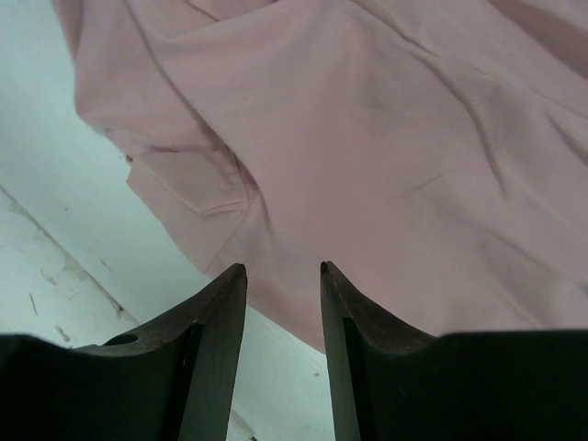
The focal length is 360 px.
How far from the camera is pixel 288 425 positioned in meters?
0.274

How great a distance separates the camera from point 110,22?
0.852ft

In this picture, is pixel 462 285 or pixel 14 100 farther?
pixel 14 100

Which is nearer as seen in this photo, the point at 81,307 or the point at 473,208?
the point at 473,208

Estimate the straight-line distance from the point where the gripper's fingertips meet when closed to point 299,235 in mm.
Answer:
104

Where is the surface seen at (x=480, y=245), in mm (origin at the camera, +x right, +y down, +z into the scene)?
(123, 15, 240)

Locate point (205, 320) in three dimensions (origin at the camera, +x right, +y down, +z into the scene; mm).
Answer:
(-21, 23, 86)

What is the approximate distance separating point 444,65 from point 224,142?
151 millimetres

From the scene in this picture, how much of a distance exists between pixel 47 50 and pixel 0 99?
6.0 cm

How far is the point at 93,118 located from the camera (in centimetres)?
28.2

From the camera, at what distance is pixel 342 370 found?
3.29 inches

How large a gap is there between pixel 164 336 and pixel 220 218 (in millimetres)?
198

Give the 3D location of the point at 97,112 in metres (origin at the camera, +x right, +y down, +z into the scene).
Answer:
(-0.151, -0.084, 0.274)

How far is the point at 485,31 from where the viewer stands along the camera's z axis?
231 mm

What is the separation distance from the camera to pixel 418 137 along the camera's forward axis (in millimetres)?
240

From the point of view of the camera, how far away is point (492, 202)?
238 millimetres

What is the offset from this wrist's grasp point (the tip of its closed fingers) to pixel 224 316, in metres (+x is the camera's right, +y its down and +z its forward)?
(-0.015, 0.007, -0.046)

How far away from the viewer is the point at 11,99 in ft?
0.993

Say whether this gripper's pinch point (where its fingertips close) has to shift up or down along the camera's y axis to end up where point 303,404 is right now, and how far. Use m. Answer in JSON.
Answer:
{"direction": "down", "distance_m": 0.117}

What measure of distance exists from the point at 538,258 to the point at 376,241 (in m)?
0.105

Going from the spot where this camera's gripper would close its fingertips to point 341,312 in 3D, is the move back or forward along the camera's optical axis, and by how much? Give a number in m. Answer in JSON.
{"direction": "back", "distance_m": 0.057}

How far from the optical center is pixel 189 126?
0.256 m

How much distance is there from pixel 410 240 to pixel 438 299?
45 mm

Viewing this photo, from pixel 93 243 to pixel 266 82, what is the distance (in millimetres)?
192

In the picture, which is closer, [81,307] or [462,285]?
[462,285]
